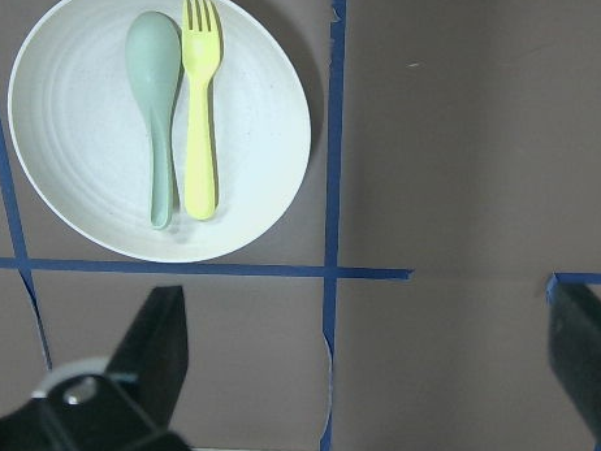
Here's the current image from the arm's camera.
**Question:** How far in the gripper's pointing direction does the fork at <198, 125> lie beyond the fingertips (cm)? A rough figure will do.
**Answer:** 25 centimetres

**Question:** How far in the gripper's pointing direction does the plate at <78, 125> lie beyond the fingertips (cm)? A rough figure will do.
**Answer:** 26 centimetres

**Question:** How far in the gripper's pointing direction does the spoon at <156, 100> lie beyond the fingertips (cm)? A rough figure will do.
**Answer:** 24 centimetres

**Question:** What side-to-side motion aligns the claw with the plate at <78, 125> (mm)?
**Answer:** 184 millimetres left

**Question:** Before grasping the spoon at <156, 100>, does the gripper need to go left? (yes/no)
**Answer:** Yes

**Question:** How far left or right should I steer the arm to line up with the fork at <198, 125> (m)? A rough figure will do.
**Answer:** 0.10 metres left

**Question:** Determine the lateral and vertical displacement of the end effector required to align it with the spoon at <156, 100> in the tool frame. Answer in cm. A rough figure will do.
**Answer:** 12 centimetres left / 2 centimetres up

